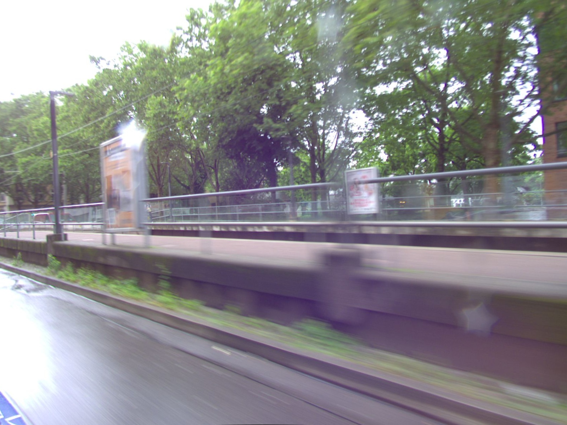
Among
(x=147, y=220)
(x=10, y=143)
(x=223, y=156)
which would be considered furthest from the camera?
(x=10, y=143)

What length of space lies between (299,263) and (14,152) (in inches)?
2401

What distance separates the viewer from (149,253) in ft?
24.3

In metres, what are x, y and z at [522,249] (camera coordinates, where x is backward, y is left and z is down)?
(-10.56, -6.86, 1.02)

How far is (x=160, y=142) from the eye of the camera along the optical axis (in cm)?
2558

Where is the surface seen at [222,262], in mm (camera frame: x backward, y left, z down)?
(-5526, 968, 773)

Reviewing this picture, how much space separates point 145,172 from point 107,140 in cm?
2604

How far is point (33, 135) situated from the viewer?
5022 centimetres

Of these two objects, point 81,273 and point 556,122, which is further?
point 556,122

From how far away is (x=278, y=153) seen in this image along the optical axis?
22.7 meters

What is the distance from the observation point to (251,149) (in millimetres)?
23157

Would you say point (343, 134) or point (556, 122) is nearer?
point (343, 134)

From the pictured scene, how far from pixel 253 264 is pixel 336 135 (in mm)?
2324

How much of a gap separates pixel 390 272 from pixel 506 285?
1114 millimetres

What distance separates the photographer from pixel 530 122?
636 inches

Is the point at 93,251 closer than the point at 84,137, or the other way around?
the point at 93,251

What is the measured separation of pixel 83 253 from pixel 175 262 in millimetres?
3812

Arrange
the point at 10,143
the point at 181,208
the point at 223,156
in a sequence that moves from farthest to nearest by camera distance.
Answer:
the point at 10,143 > the point at 223,156 > the point at 181,208

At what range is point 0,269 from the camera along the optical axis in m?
11.3

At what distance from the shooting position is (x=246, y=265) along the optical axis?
519 centimetres

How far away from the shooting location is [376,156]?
36056 mm

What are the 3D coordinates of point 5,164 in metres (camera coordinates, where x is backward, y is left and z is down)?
(-49.81, 40.87, -6.82)

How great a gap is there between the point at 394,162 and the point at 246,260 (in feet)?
89.9
